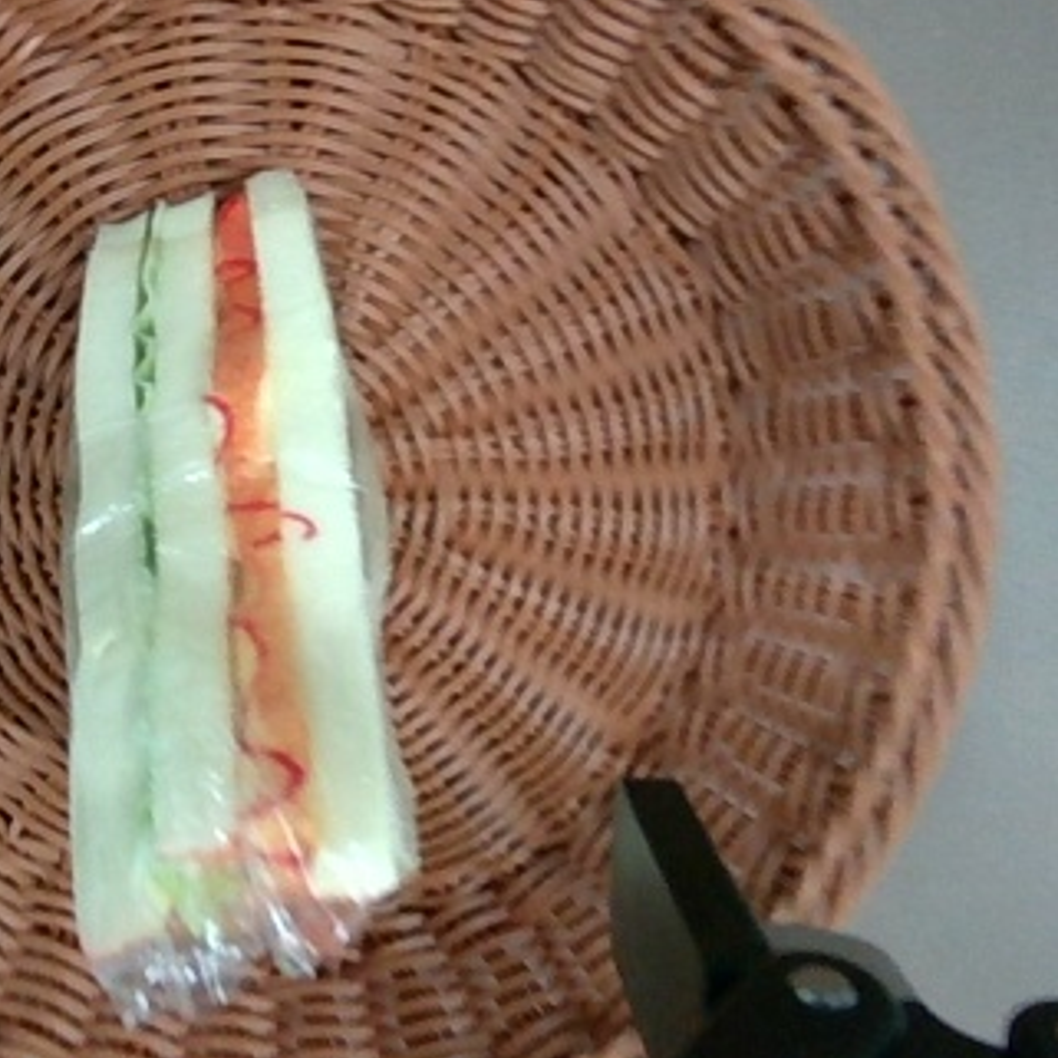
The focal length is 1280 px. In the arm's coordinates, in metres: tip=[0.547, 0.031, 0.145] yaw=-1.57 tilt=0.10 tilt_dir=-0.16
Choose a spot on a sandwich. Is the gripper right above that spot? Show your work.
Sandwich: at (229, 611)
Where the gripper would land: (258, 709)
Offset right in the image: about -0.006 m
Offset up in the image: about 0.012 m
Image right, in the arm's axes = (cos(yaw), sin(yaw)) = (cos(-1.57), sin(-1.57)) = (0.001, -1.000)
Image up, in the arm's axes = (-sin(yaw), cos(yaw)) = (1.000, 0.001)
Move = offset right * image right + offset up * image up = -0.006 * (0.001, -1.000) + 0.012 * (1.000, 0.001) = (0.012, 0.006) m
Target = tip + move = (0.547, 0.031) + (0.012, 0.006) = (0.559, 0.037) m
Distance to move = sqrt(0.012^2 + 0.006^2) = 0.013 m
Lined up (within 0.02 m)? 0.013 < 0.02, so yes
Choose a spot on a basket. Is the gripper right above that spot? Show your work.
Basket: at (667, 176)
Where the gripper would land: (258, 709)
Offset right in the image: about 0.088 m
Offset up in the image: about 0.089 m
Image right, in the arm's axes = (cos(yaw), sin(yaw)) = (cos(-1.57), sin(-1.57)) = (0.001, -1.000)
Image up, in the arm's axes = (-sin(yaw), cos(yaw)) = (1.000, 0.001)
Move = offset right * image right + offset up * image up = 0.088 * (0.001, -1.000) + 0.089 * (1.000, 0.001) = (0.089, -0.088) m
Target = tip + move = (0.547, 0.031) + (0.089, -0.088) = (0.636, -0.057) m
Distance to move = sqrt(0.089^2 + (-0.088)^2) = 0.125 m
Lined up (within 0.02 m)? 0.125 >= 0.02, so no
